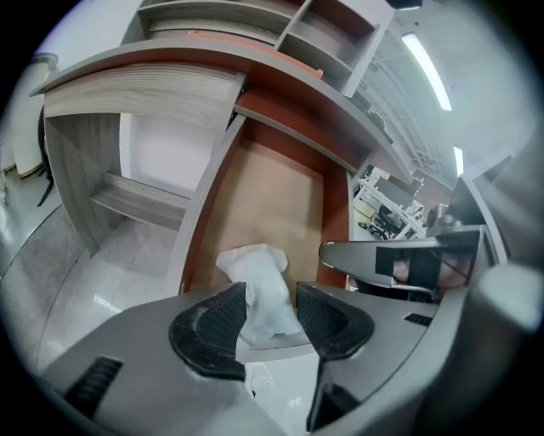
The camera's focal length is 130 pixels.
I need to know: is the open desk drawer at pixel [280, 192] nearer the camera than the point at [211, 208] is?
No.
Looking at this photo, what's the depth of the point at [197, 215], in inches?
Its depth is about 3.7in.
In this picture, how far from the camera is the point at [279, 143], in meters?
It's roughly 0.198m from the lens.
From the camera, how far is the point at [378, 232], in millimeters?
Approximately 2330mm.
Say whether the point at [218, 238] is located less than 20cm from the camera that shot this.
Yes.
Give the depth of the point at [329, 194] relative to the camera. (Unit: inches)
Close to 8.7in.
